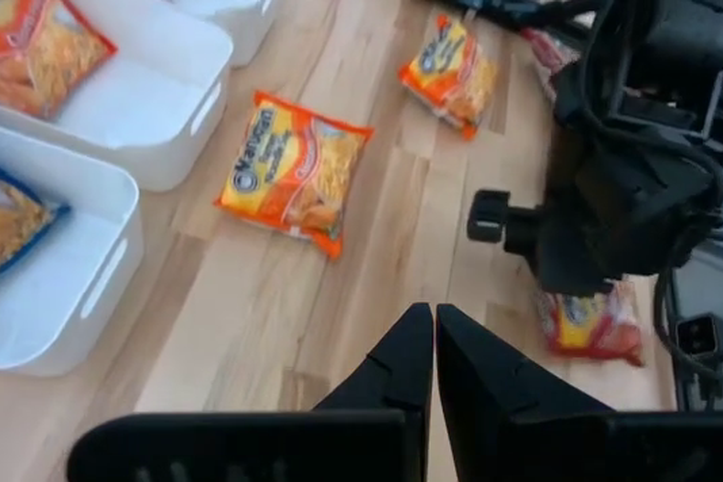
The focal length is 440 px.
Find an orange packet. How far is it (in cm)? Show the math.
Position in the image: (450, 75)
Edge pixels: (424, 49), (488, 101)
Size in the image = √((488 - 424)² + (101 - 49)²) = 82 px
Real size ≈ 10.0 cm
Depth = focal length · real size / size in the image = 440 · 10.0 / 82 = 53.7 cm
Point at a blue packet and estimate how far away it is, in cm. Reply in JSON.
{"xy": [4, 218], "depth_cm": 29.7}
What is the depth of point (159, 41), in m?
0.399
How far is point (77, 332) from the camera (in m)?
0.275
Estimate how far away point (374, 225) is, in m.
0.441
